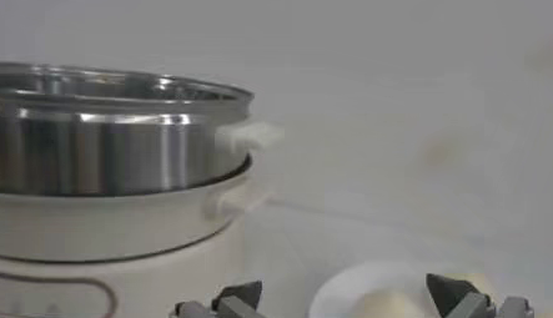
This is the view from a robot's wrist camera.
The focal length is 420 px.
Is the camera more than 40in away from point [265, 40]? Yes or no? No
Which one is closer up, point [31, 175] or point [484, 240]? Point [31, 175]
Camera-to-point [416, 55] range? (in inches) Approx. 25.3in
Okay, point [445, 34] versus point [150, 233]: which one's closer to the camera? Point [150, 233]
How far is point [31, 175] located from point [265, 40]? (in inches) Approx. 19.2in
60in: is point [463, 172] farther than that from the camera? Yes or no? No
